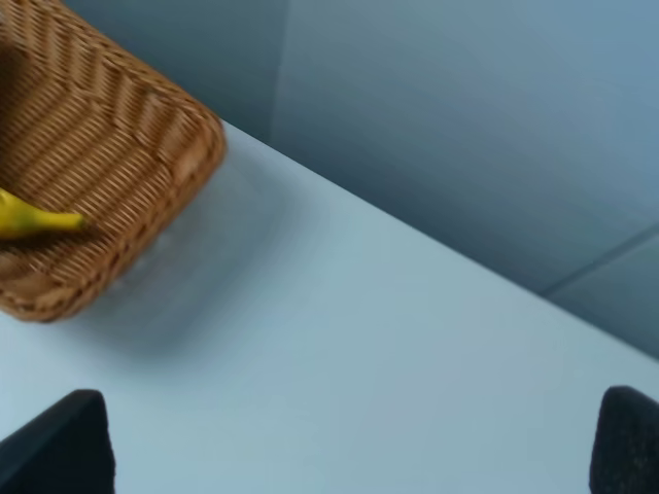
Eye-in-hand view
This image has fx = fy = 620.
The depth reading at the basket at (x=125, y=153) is 20.6 inches.
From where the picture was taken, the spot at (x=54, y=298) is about 16.5 inches away.
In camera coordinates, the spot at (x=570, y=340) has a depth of 21.6 inches.
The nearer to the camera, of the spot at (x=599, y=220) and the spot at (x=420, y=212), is the spot at (x=599, y=220).
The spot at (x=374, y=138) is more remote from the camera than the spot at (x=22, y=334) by 5.1 inches.
